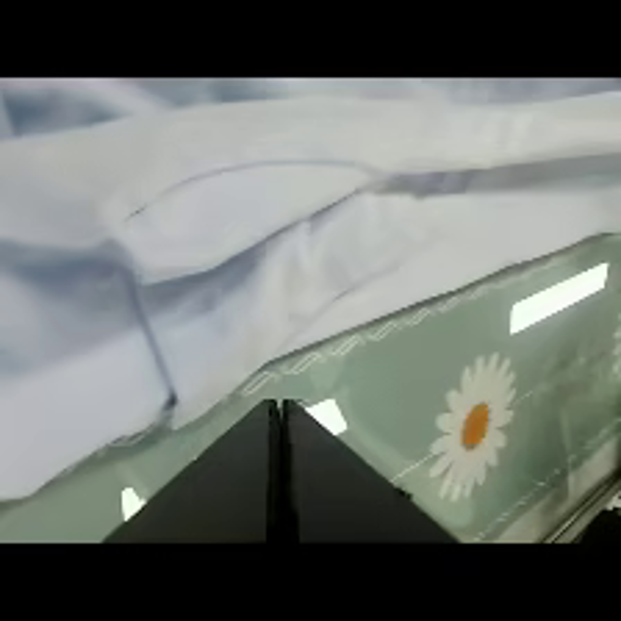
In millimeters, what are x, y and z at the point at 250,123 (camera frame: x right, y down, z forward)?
(-18, -91, 307)

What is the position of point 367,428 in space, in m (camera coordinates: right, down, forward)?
(0.050, 0.069, 0.428)

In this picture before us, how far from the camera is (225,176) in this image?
0.31 m

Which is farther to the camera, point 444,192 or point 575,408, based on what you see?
point 575,408

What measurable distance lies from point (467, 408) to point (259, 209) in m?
0.27

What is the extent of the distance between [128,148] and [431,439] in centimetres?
31.2

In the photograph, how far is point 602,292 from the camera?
2.046 feet

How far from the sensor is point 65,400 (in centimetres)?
28.2

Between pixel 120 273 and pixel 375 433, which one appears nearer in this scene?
pixel 120 273

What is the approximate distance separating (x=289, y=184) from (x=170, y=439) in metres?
0.14

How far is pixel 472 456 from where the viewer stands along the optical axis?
529mm

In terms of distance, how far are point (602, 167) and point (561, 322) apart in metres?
0.14

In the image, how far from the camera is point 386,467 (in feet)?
1.49

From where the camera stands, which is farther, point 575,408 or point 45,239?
point 575,408

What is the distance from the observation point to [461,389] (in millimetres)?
495

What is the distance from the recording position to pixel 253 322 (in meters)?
0.34

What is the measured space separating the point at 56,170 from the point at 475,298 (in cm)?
31.8

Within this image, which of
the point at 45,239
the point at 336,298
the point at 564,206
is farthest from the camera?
the point at 564,206

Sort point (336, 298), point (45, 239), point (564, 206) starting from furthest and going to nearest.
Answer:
point (564, 206), point (336, 298), point (45, 239)

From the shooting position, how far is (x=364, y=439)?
429mm

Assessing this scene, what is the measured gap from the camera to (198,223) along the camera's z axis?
0.996ft

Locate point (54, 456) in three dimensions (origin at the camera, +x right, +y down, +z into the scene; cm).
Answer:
(-10.1, 5.8, 28.4)

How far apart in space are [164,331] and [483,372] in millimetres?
292
